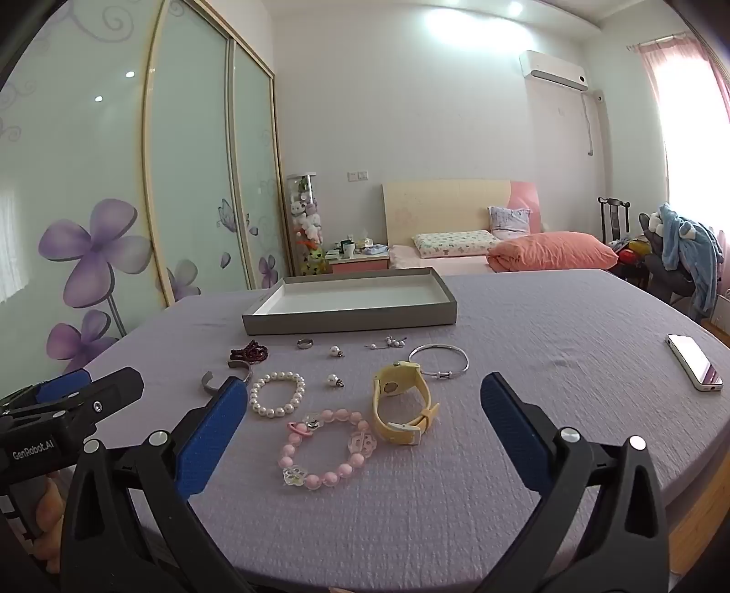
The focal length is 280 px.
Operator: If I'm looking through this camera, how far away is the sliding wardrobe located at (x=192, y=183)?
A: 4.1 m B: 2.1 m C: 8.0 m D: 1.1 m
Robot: D
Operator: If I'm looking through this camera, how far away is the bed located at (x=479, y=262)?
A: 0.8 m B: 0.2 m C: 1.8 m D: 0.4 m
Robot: C
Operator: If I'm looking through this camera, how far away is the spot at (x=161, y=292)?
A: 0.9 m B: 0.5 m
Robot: A
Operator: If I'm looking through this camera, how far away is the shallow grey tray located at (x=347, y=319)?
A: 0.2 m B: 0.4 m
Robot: B
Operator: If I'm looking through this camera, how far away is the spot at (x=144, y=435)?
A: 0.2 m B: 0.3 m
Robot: A
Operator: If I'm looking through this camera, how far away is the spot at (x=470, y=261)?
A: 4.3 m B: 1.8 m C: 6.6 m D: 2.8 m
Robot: B
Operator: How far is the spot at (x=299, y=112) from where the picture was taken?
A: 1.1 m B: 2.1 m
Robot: B
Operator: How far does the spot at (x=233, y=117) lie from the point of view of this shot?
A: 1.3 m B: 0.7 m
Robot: A
